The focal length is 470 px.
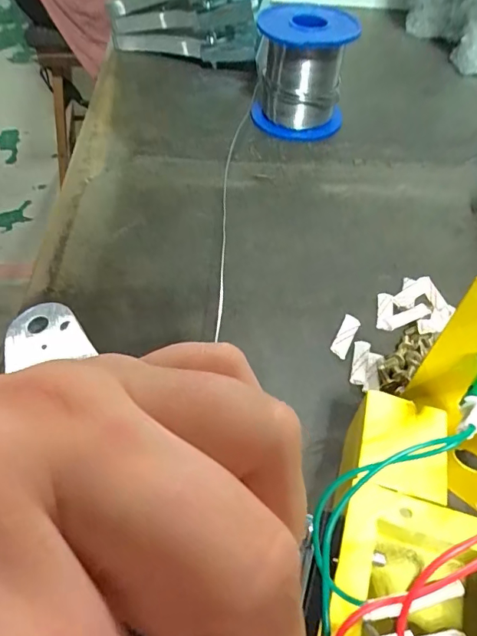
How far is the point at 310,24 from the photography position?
30.8cm

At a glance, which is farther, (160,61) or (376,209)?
(160,61)

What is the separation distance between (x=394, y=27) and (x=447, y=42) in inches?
2.28

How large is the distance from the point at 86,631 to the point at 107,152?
0.990ft

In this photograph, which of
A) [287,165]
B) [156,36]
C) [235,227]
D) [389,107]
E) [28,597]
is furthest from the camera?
[156,36]

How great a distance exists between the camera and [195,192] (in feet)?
0.963

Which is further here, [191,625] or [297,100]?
[297,100]

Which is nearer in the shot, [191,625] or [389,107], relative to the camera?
[191,625]

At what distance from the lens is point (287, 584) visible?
0.219 feet

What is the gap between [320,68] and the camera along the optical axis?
1.042 ft

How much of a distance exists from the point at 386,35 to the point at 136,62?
0.251m

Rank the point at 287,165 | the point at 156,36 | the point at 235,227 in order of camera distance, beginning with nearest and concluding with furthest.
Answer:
the point at 235,227
the point at 287,165
the point at 156,36

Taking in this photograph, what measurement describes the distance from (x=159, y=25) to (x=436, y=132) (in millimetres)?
242

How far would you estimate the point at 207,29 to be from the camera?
1.331 ft

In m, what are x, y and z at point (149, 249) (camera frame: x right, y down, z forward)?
(-0.049, -0.037, 0.258)

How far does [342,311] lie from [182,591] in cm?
18.0

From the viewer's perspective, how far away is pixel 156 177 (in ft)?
0.964

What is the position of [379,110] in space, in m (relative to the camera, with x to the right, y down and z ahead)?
(0.110, -0.163, 0.368)

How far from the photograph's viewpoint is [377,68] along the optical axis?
41.8 cm

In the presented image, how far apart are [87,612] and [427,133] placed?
1.213 feet

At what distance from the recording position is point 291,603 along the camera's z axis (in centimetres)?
6.7

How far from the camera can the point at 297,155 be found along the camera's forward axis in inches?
12.64

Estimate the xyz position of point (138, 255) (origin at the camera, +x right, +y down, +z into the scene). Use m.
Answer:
(-0.054, -0.034, 0.255)
